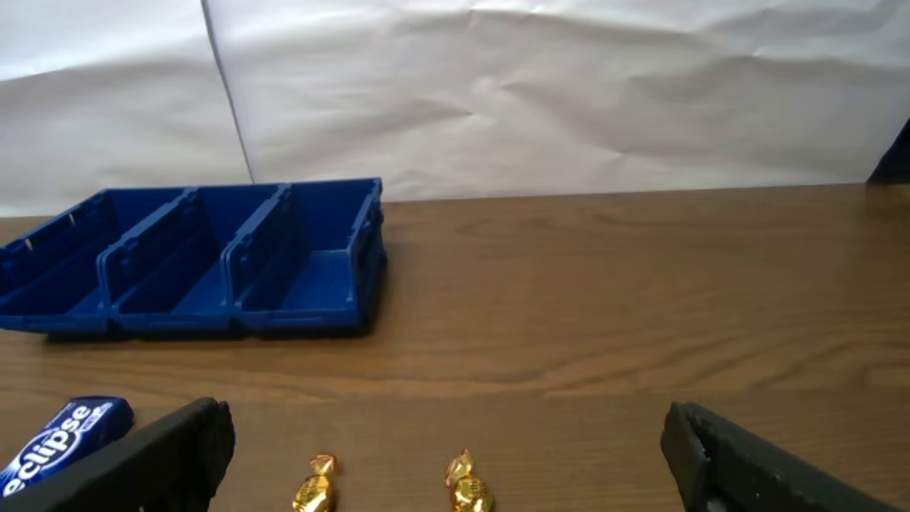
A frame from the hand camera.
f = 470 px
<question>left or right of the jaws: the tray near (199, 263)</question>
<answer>Left</answer>
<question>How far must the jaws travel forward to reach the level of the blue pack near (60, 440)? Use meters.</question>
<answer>0.110 m</answer>
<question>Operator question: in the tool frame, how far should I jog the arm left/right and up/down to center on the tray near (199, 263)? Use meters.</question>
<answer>0.256 m to the left / 0.146 m down</answer>
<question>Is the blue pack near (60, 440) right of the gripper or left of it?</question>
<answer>Left</answer>
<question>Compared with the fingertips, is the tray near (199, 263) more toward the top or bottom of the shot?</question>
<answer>Top</answer>
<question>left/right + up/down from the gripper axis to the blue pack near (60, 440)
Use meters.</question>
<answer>0.231 m to the left / 0.146 m down</answer>
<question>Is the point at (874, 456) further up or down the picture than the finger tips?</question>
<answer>Down</answer>
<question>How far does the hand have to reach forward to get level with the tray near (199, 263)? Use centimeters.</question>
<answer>32.4 cm</answer>
